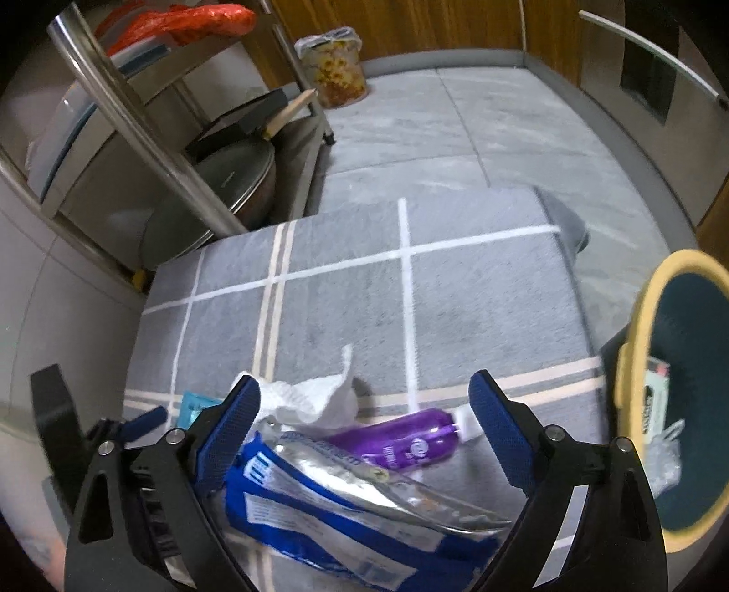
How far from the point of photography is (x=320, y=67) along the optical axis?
725mm

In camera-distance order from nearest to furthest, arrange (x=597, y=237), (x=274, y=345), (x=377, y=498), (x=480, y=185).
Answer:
(x=377, y=498), (x=274, y=345), (x=597, y=237), (x=480, y=185)

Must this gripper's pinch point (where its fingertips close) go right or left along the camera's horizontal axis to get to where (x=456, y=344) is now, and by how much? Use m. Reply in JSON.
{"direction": "right", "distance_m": 0.063}

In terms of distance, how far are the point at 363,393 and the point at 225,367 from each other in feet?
0.444

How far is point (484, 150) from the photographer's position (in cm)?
59.2

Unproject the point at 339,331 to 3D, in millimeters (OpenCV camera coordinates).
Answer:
(-20, 24, 219)

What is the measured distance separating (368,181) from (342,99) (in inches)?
21.28

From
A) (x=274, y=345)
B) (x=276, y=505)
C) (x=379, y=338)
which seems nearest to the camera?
(x=276, y=505)

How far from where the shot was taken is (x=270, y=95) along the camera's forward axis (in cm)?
53.8

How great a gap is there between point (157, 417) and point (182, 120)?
846mm

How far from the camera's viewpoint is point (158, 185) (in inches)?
21.59

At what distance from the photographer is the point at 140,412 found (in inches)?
9.39

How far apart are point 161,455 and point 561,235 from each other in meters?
0.284

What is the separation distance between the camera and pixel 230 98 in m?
0.775

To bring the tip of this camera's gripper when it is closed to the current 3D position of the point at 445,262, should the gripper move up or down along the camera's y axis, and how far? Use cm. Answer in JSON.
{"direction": "up", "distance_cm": 6.7}

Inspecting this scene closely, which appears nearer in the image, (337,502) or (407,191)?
(337,502)

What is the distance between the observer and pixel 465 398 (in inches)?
6.71

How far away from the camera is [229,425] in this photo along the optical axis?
0.079 metres

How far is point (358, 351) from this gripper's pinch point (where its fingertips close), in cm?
7.8

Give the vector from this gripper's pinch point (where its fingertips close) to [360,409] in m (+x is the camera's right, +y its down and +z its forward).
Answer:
(-0.005, 0.040, 0.059)

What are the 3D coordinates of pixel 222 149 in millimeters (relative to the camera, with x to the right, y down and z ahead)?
(-310, -330, 487)

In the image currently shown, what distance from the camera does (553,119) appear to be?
59.4cm

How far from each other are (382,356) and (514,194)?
0.626ft

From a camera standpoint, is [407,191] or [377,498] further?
[407,191]

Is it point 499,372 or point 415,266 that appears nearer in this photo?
point 499,372

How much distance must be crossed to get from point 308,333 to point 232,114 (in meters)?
0.774

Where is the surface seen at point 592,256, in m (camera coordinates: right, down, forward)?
(0.432, -0.085, 0.401)
